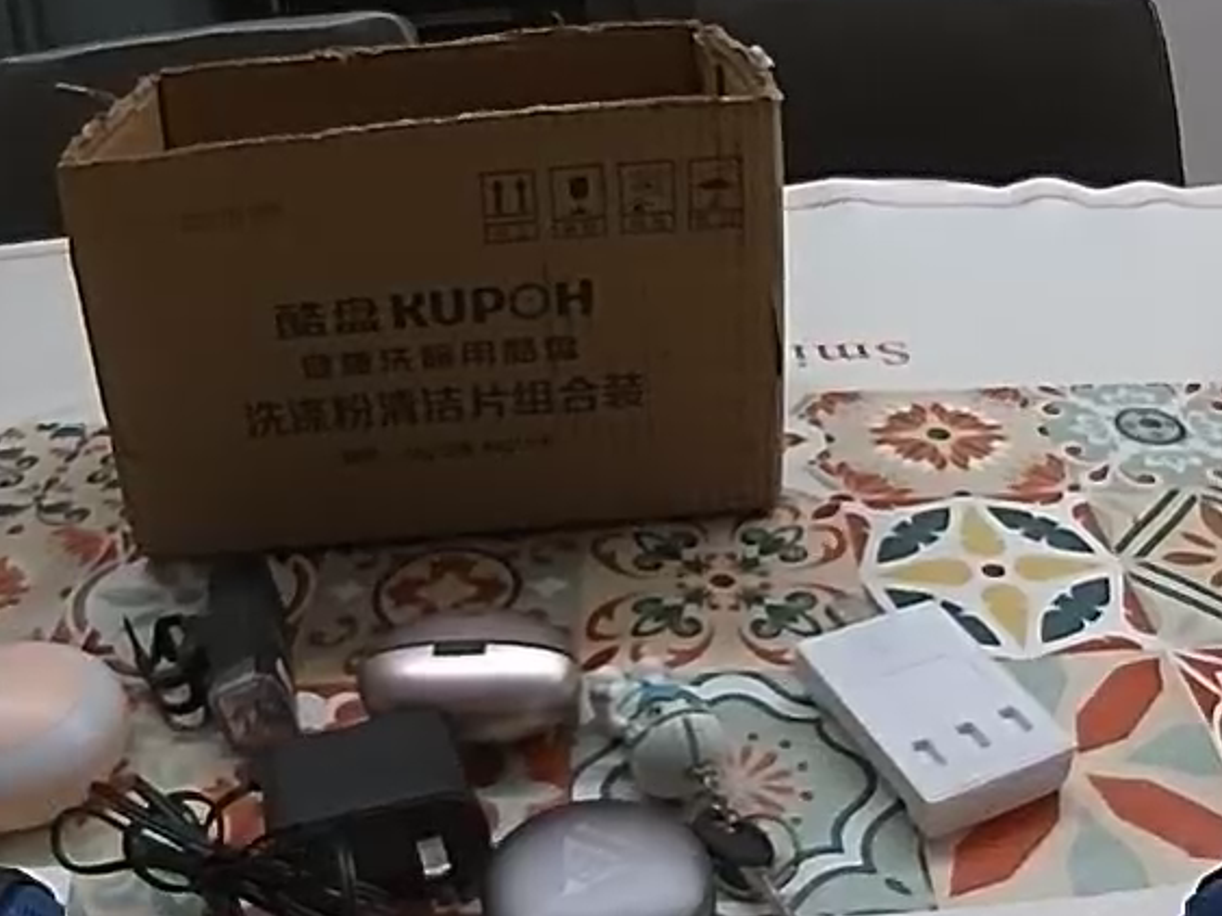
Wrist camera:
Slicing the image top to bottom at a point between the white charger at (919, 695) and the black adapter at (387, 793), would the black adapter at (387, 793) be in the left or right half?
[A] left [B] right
[A]
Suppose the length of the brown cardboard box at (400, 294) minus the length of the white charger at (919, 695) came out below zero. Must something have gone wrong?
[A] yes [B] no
[A]
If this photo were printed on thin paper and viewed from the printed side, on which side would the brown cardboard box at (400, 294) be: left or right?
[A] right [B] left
[B]
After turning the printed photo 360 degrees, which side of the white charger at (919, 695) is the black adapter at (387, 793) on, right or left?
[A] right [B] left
[B]
